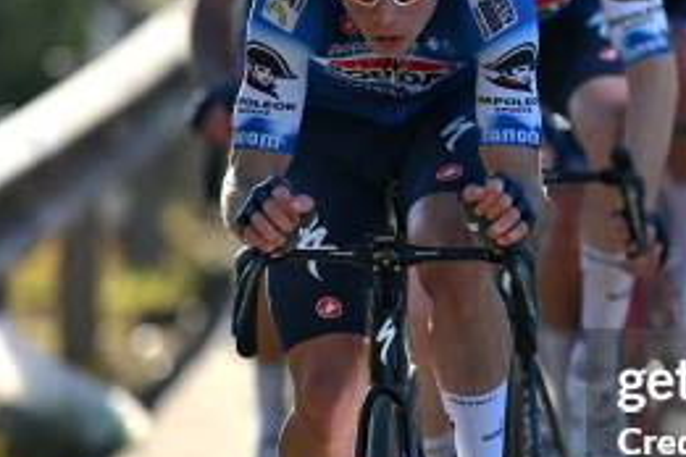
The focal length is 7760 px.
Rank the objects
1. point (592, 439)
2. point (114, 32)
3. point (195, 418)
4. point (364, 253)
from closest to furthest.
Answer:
point (364, 253) < point (592, 439) < point (195, 418) < point (114, 32)

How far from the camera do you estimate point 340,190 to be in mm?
16939

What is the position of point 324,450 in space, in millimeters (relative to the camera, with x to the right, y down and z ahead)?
(-39, 467, 16314)

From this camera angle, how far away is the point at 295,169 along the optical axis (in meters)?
17.0

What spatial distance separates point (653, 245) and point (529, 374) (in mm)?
1256

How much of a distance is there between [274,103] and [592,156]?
523 cm

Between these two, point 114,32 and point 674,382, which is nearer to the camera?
point 674,382

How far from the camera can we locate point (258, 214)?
1578 centimetres

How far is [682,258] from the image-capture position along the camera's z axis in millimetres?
24723

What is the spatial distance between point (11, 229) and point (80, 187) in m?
2.15

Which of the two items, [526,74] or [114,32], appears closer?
[526,74]

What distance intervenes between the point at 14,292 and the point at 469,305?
715 inches

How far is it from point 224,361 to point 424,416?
10.3 metres

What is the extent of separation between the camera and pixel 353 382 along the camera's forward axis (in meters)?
16.3

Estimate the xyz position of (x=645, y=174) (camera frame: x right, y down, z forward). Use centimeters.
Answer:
(79, -14, 2037)

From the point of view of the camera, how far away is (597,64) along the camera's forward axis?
21430 mm

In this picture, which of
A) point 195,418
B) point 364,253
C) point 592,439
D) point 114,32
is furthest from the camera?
point 114,32

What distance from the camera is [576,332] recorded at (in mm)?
22087

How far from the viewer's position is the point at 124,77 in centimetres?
2823

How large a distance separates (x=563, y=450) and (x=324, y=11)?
3250mm

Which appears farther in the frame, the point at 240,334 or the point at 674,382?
the point at 674,382

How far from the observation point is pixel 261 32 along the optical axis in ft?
54.2

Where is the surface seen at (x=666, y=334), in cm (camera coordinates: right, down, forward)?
(98, 32, 2352)
